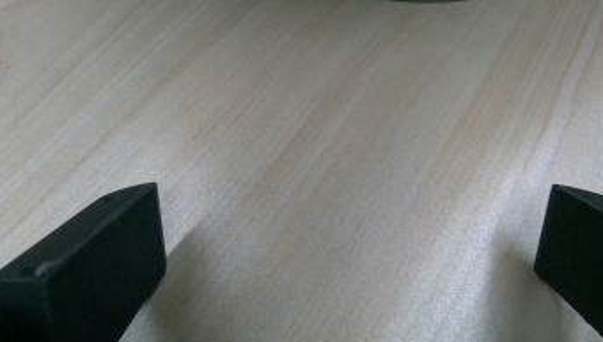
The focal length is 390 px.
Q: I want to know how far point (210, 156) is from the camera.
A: 111 millimeters or so.
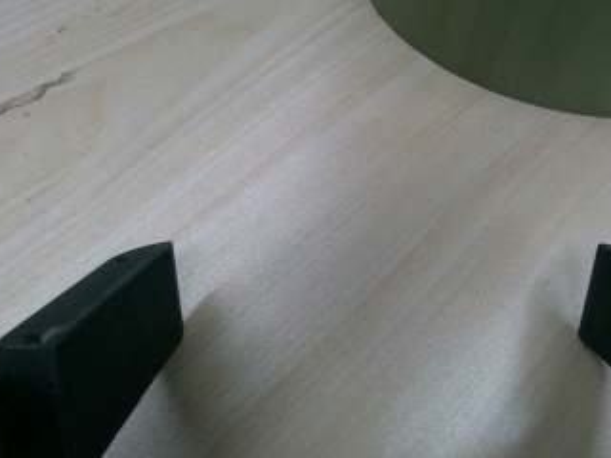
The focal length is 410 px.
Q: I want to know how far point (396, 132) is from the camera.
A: 120 millimeters or so.
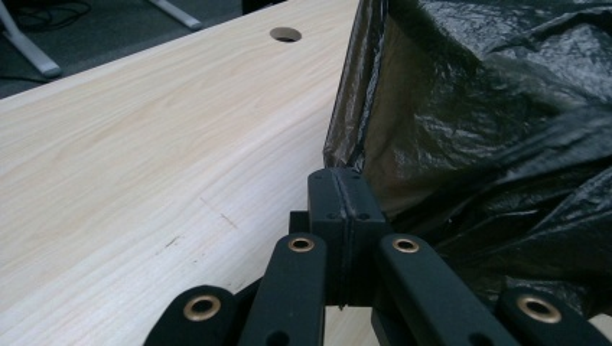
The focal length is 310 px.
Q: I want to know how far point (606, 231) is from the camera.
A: 98 millimeters or so.
